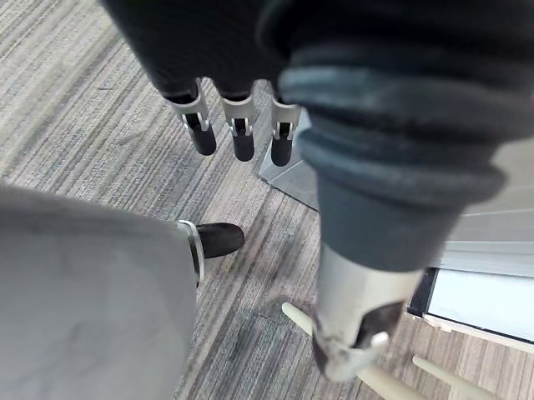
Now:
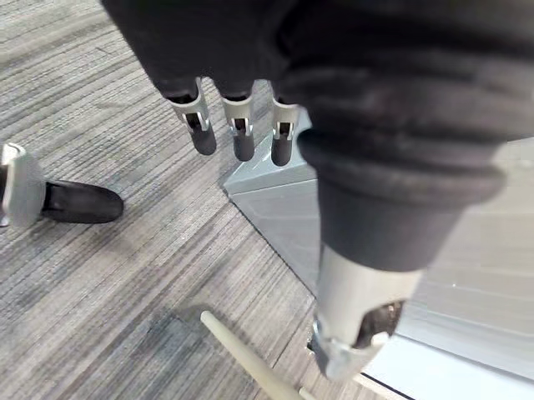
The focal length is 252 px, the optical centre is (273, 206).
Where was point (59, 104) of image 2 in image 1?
[88, 155]
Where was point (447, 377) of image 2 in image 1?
out of view
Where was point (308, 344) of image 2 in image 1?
[407, 309]
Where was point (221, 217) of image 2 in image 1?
[269, 206]
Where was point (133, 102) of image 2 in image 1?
[149, 126]
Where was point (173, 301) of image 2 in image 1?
[251, 300]
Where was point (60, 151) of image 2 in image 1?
[105, 197]
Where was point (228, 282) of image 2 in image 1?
[298, 268]
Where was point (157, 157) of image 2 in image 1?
[188, 170]
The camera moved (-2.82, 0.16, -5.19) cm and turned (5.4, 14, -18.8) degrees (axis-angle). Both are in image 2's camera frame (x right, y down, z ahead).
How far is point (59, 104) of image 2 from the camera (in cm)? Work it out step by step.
Match in image 1: (88, 155)
Lens distortion: small
Without the rotation = (88, 155) rotated by (-5.4, -14, 18.8) degrees = (11, 90)
Parallax in x = 11 - 59 = -48 px
Pixels from centre = 11 - 273 = -262 px
Depth = (focal length * move right - pixels from centre * move ahead) / parallax = (252 * (-2.82) - (-262) * (-5.19)) / (-48) = (-710.64 - 1359.78) / (-48) = -2070.42 / (-48) = 43.1 cm
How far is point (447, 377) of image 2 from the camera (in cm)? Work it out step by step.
Match in image 1: out of view, so can't triangulate
Estimated depth ≈ 50.2 cm
